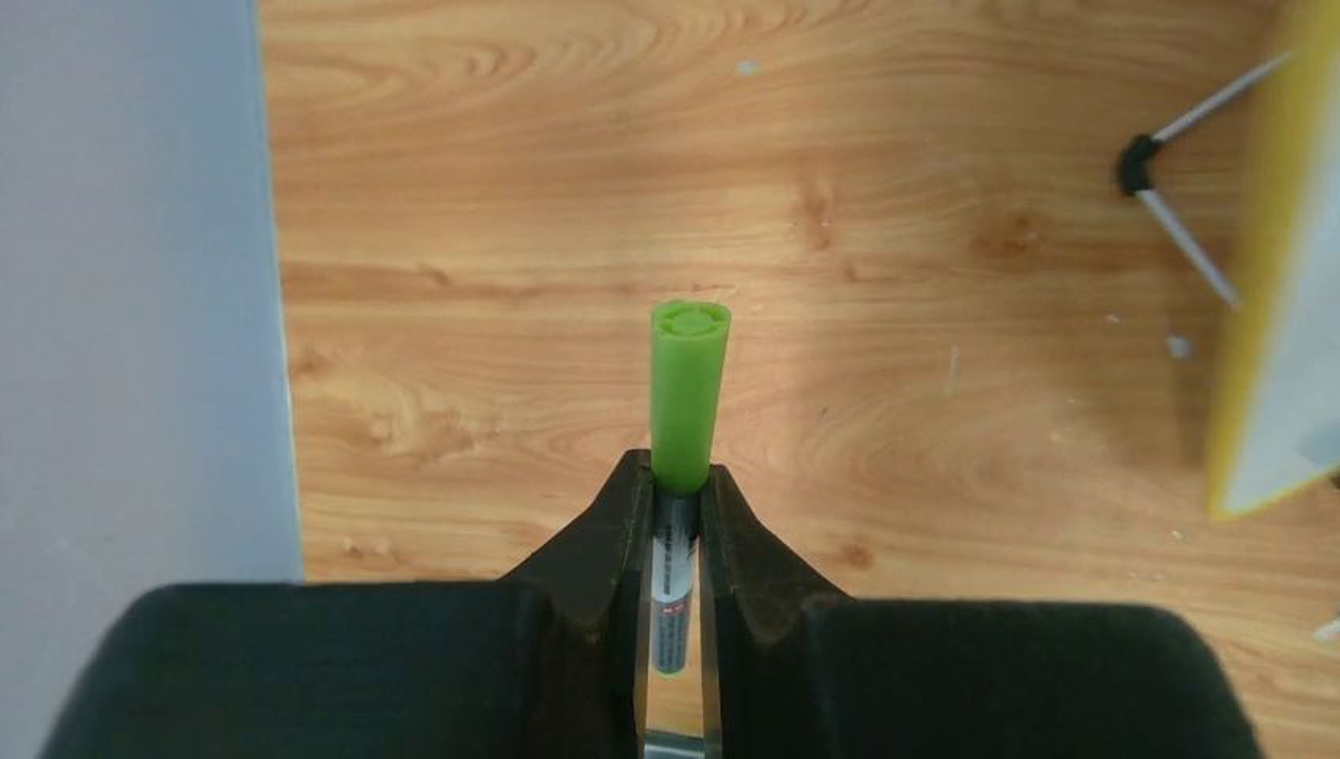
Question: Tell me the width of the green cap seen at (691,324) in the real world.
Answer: 1 cm

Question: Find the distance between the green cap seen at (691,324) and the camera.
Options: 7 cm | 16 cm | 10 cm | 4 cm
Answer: 10 cm

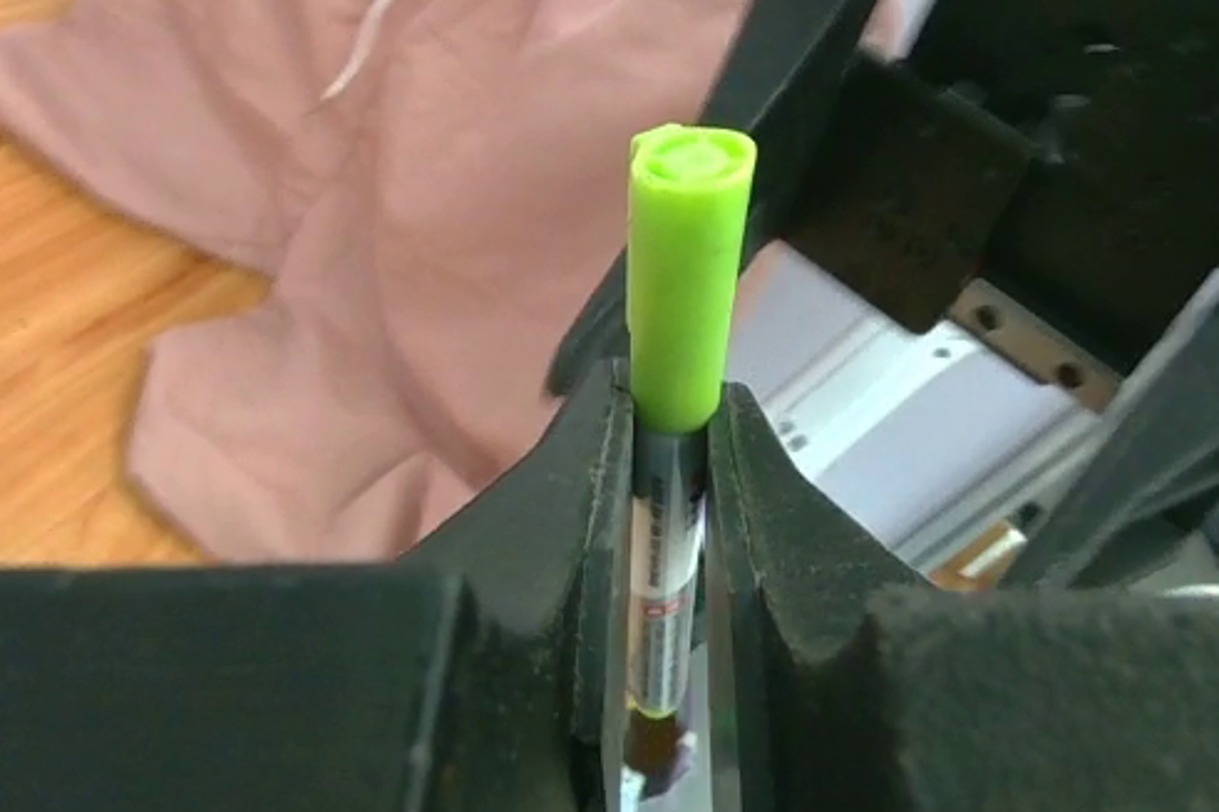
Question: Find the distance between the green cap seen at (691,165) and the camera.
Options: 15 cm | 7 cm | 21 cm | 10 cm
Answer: 10 cm

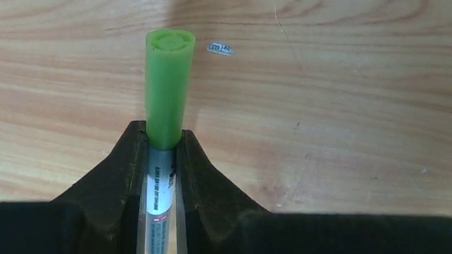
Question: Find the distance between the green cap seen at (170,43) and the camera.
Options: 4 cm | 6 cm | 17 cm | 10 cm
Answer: 10 cm

